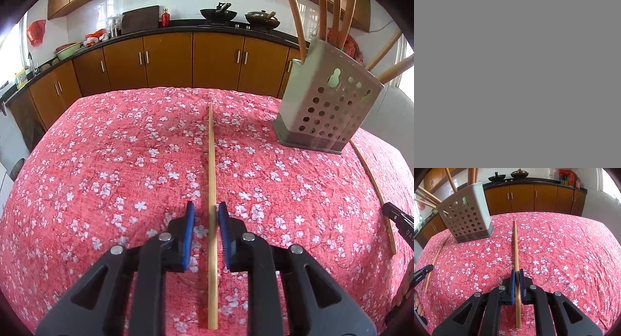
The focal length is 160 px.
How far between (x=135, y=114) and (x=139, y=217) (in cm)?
16.7

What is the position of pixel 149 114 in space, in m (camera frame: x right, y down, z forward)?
(-0.086, -0.081, 0.219)

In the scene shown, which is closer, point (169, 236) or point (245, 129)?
point (169, 236)

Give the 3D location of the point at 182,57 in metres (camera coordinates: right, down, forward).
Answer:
(-0.185, -0.855, 0.994)

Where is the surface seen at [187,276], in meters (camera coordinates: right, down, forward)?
(-0.014, 0.079, 0.097)

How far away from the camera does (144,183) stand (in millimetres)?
146

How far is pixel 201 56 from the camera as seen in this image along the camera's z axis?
39.15 inches

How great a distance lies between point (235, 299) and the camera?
0.282 feet

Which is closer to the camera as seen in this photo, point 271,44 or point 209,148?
point 209,148

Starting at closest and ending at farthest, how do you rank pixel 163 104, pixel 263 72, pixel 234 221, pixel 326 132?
pixel 234 221
pixel 326 132
pixel 163 104
pixel 263 72

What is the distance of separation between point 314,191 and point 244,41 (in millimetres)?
1230

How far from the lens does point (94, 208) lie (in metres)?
0.12

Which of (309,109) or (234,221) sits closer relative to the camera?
(234,221)

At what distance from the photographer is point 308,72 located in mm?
119

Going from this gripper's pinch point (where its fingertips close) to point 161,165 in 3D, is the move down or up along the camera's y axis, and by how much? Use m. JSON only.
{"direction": "up", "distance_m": 0.038}

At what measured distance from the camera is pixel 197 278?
0.10 meters

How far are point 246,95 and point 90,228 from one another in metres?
0.32

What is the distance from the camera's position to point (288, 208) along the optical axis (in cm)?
13.5

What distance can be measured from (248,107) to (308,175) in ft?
0.49

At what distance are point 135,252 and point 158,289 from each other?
0.03 metres

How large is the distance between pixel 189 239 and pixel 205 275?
4.5 cm

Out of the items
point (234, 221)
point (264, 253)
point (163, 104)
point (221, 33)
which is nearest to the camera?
point (264, 253)

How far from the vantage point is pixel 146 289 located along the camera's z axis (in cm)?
4.2

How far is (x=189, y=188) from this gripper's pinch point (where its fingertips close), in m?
0.03

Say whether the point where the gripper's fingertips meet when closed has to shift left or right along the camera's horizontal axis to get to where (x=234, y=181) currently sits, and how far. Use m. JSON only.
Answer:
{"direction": "right", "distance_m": 0.028}

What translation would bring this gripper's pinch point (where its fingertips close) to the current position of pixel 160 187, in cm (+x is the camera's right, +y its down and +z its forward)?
(-4.3, -1.8, 1.3)

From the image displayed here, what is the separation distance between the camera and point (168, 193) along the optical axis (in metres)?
0.14
